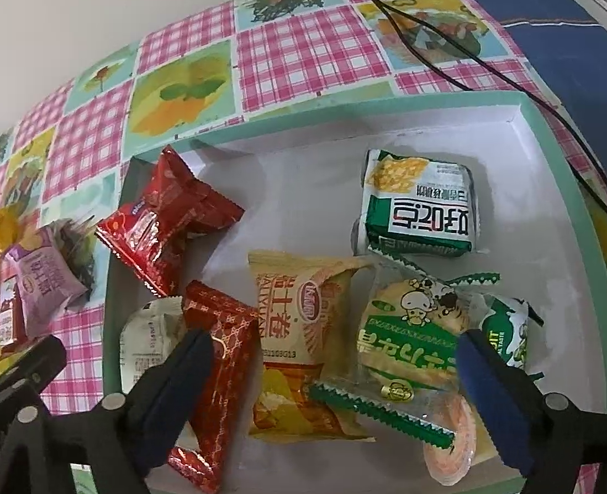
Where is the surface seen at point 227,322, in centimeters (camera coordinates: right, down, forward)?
(-4.2, 4.2, 18.1)

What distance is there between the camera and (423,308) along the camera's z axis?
0.439 feet

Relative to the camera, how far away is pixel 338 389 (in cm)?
13.9

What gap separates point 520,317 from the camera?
0.136m

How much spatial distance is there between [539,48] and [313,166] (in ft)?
0.839

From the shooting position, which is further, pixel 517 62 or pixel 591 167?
pixel 517 62

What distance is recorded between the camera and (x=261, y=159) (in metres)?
0.231

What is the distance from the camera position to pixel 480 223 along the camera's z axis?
18.3 cm

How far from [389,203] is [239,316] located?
100 millimetres

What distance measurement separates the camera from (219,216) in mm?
208

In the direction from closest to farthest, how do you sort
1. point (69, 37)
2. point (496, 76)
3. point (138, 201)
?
point (138, 201), point (496, 76), point (69, 37)

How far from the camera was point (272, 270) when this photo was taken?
0.170 m

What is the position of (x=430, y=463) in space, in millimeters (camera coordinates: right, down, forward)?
(60, 108, 135)

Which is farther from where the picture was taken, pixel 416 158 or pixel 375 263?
pixel 416 158

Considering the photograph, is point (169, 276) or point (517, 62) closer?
point (169, 276)

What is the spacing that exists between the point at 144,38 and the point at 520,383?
47.9cm

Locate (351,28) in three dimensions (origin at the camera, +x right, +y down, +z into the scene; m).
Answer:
(0.041, -0.201, 0.265)

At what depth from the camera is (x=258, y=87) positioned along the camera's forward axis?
25.9cm

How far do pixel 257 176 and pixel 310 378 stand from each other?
141 millimetres

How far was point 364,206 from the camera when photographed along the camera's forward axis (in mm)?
173

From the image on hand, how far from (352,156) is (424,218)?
7.6 centimetres

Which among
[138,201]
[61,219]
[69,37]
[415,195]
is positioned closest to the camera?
[415,195]

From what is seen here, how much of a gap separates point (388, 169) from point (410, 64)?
0.125 metres
